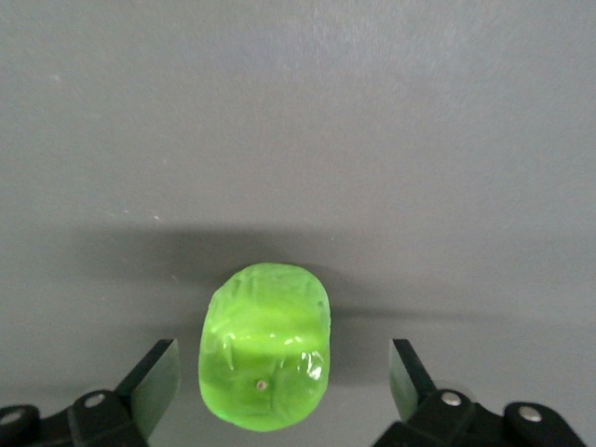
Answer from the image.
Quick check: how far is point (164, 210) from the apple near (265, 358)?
Around 108 mm.
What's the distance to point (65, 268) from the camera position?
Around 211 mm.
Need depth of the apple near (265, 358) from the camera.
Around 141 mm.
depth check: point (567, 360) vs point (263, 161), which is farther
Point (567, 360).
